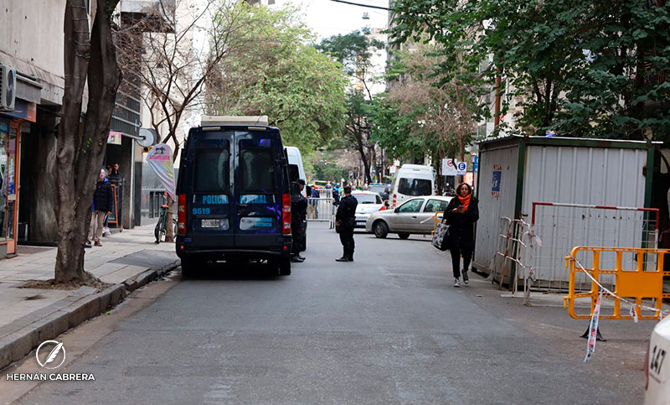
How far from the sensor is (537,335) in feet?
31.2

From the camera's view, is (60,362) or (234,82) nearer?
(60,362)

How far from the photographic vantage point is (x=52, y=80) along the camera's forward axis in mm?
18094

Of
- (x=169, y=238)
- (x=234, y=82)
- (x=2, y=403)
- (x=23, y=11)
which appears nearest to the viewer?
(x=2, y=403)

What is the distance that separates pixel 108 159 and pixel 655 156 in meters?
17.7

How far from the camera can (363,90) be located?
68.1m

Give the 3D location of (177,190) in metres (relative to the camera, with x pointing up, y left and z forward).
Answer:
(0.21, 2.86, 14.67)

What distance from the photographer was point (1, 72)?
44.6ft

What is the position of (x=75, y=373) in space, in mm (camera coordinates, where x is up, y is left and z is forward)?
(-1469, 2228, 6973)

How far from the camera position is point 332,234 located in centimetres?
3200

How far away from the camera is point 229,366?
7.30 m

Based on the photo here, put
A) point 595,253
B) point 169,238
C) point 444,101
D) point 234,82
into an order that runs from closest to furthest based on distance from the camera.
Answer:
point 595,253
point 169,238
point 234,82
point 444,101

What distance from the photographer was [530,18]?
1773 centimetres

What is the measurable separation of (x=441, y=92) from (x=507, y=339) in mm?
34349

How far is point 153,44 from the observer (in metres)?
22.9

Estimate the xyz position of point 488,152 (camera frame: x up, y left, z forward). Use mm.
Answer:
(1042, -3185, 16812)

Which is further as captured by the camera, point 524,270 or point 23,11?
point 23,11

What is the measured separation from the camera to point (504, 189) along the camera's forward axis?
15.1 m

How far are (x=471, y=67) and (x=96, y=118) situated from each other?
38.9 ft

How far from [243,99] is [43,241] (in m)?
22.7

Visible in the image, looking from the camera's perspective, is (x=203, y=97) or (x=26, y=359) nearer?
(x=26, y=359)

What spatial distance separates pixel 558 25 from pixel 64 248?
35.6ft

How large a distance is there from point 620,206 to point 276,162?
20.0 ft
